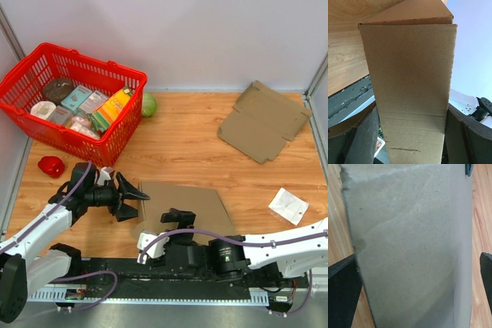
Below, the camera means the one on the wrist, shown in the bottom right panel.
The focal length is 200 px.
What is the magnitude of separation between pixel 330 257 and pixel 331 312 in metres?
0.169

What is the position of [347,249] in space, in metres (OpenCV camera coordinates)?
(-0.082, 0.005, 0.271)

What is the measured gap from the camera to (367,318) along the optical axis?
29.0cm

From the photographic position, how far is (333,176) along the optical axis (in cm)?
25.8

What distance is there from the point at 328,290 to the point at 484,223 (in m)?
0.430

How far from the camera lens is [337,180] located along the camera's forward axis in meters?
0.261

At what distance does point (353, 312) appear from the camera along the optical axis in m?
0.131

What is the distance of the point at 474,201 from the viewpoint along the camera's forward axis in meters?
0.436

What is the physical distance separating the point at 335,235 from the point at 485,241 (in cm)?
34.1

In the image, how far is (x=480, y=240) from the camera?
0.451 meters

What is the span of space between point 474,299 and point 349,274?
376 millimetres

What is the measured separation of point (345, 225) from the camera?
0.881 feet

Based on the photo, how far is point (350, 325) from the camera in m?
0.128

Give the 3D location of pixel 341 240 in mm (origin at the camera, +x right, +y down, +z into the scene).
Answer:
(-88, -8, 266)

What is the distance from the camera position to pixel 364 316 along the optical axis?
28.6 centimetres

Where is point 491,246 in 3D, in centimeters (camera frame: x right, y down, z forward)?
(20.1, 0.1, 47.9)
